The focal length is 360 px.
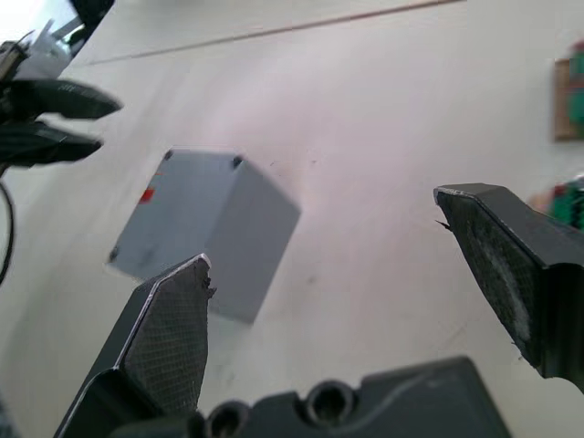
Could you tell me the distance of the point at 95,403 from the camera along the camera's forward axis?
0.060m

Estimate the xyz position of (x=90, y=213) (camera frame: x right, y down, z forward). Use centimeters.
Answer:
(-17.1, -0.1, 30.0)

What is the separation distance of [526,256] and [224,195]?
0.378 feet

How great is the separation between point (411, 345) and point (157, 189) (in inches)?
5.28

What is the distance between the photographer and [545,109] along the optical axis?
0.171 m

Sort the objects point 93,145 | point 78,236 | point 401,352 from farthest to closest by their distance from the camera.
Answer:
point 78,236, point 93,145, point 401,352

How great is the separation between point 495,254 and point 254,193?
0.376ft

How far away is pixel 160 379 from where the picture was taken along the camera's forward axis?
0.070 meters

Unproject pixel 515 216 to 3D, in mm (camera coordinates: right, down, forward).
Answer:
(44, 0, 71)

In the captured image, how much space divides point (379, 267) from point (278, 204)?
0.197 feet

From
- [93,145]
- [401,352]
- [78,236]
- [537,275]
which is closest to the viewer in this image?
[537,275]

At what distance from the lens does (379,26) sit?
0.821 ft

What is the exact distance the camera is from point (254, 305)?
0.182 metres

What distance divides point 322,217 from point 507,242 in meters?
0.127

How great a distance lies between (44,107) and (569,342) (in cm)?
29.2

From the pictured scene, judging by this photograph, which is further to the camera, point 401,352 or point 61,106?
point 61,106

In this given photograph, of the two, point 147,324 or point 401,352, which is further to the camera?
point 401,352

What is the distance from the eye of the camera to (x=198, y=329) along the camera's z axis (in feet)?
0.293

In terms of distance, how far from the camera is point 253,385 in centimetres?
16.0

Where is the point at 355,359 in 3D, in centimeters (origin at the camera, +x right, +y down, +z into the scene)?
(2.6, 6.0, 14.9)

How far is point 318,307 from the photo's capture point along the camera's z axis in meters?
0.168

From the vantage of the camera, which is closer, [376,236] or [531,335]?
[531,335]

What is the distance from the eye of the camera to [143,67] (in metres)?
0.379
